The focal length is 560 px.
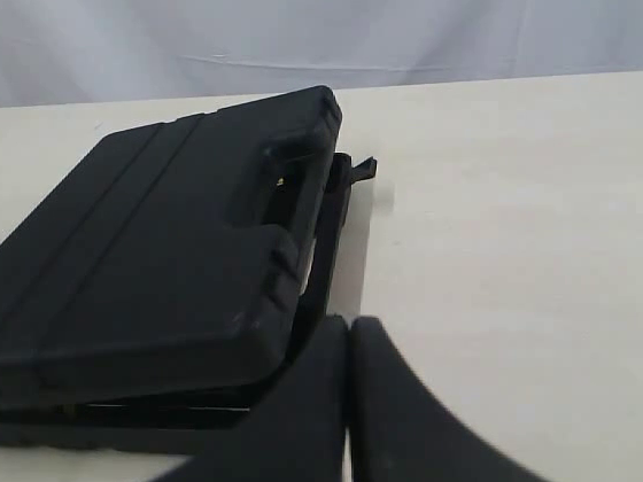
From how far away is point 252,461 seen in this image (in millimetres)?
65

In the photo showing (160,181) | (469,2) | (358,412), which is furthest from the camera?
(469,2)

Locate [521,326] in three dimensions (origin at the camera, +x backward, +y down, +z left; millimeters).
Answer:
(-347, 52, -122)

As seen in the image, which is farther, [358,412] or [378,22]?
[378,22]

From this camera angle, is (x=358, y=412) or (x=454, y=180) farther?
(x=454, y=180)

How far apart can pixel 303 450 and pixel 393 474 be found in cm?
1.1

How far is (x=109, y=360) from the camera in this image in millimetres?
255

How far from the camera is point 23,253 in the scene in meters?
0.357

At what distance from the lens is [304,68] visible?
1.046 m

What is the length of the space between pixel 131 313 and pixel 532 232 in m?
0.288

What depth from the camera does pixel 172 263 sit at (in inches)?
11.57

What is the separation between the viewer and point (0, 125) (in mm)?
712

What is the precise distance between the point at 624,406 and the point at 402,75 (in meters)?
0.845

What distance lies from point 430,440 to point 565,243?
1.208 ft

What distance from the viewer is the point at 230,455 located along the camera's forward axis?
0.220 ft

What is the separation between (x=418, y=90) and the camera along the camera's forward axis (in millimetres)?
647

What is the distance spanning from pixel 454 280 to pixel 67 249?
0.808 feet

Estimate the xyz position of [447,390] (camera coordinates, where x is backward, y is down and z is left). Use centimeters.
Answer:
(-31.7, 8.3, -7.0)

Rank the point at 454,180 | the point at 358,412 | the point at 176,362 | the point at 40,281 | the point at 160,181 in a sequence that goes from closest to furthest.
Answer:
the point at 358,412 < the point at 176,362 < the point at 40,281 < the point at 160,181 < the point at 454,180

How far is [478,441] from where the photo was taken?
7.3 centimetres

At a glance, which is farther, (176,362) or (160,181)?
(160,181)

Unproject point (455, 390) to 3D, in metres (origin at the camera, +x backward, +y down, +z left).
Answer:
(-0.316, 0.082, -0.074)

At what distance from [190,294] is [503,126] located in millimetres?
395
